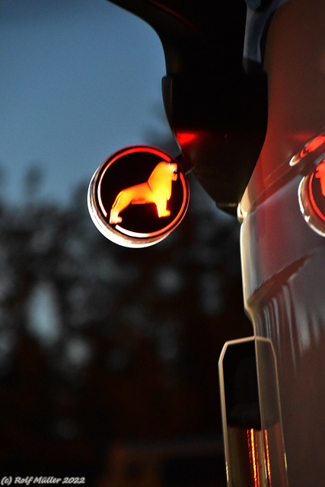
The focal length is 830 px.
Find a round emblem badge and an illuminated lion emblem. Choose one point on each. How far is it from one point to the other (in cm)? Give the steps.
Round emblem badge: pixel (138, 196), depth ≈ 69.1 cm
Illuminated lion emblem: pixel (148, 192), depth ≈ 69.4 cm
Difference in the image plane ≈ 0.9 cm
Depth difference = 69.4 − 69.1 = 0.3 cm
Total distance = √(difference in the image plane² + depth difference²) = √(0.9² + 0.3²) = 0.9 cm
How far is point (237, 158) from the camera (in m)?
0.722
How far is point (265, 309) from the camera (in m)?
0.702
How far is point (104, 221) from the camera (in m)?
0.700
